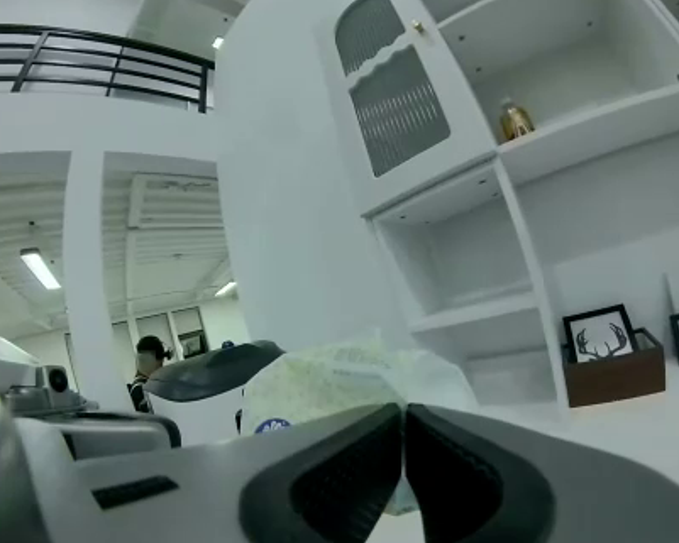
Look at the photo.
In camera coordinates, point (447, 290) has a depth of 66.2 cm.
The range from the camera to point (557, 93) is 40.1 cm.
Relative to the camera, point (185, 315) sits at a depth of 607.4 cm.
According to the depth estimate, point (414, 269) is 57.9 cm from the camera.
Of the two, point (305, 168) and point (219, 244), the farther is point (219, 244).
